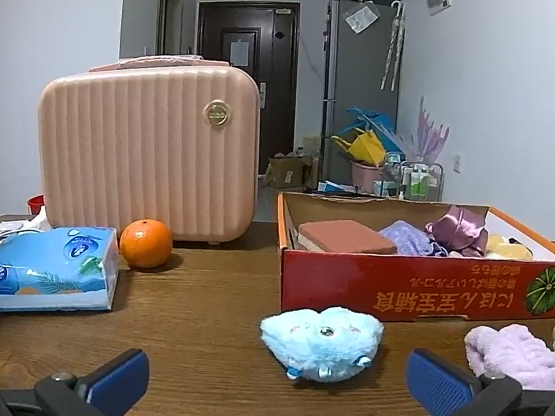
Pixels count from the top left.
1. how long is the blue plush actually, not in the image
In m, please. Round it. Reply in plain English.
It measures roughly 0.08 metres.
